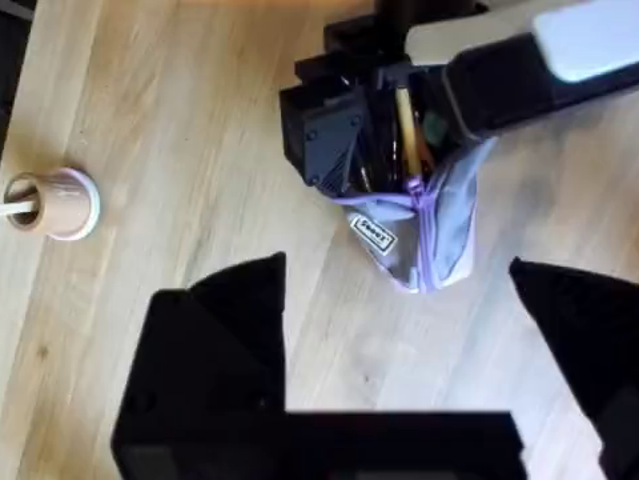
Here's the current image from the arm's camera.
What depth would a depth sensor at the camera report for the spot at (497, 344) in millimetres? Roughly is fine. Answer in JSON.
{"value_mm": 433}
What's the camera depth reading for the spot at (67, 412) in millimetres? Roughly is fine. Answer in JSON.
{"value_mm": 537}
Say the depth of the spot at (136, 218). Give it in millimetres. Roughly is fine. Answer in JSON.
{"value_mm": 514}
